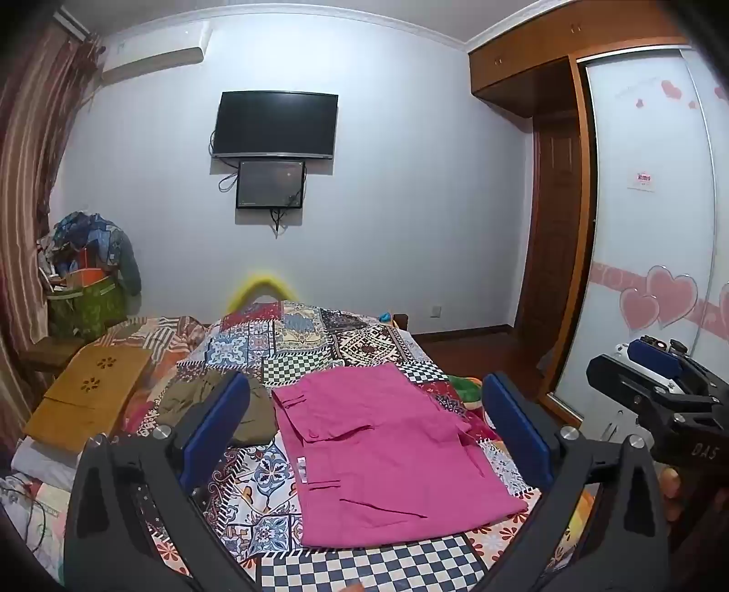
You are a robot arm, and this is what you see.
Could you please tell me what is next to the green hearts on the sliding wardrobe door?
The hearts are pink, not green.
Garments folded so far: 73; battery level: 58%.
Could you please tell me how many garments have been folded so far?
So far, 73 garments have been folded.
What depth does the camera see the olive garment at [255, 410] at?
20.4 inches
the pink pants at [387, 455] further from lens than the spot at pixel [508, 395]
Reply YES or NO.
YES
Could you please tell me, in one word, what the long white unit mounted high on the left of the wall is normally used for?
Cooling
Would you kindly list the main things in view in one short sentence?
I can see a bed with a patterned cover, folded clothes, a wall-mounted screen, an air conditioner, a curtain, a wardrobe and gripper jaws.
